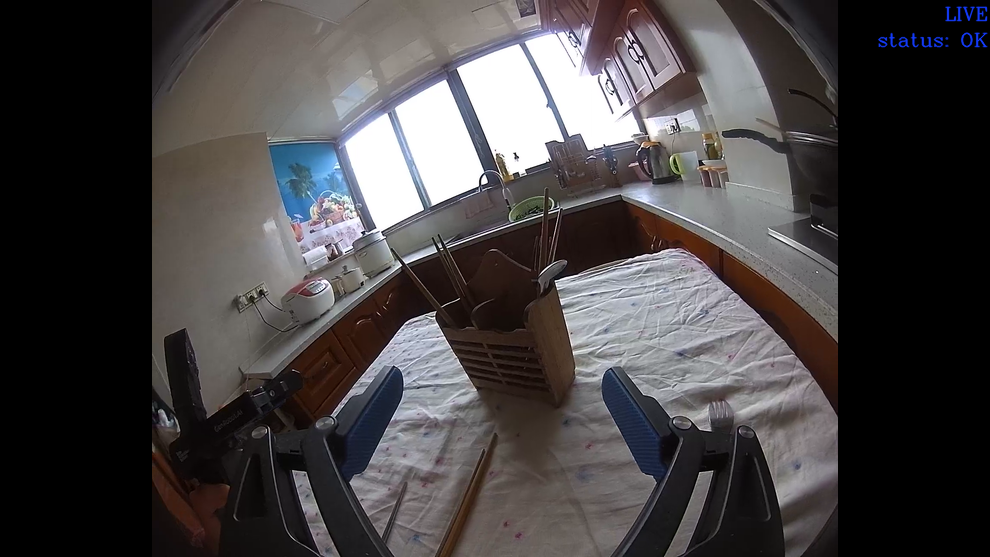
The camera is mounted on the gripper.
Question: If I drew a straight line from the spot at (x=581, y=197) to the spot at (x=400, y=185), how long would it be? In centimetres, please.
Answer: 166

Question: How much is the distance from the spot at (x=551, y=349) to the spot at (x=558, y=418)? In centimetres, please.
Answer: 9

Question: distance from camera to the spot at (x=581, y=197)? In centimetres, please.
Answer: 151

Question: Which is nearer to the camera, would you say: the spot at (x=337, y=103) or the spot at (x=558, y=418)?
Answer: spot at (x=558, y=418)

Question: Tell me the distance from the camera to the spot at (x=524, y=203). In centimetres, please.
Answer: 171

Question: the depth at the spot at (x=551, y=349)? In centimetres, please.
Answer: 28

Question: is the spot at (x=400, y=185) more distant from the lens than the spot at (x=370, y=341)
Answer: Yes

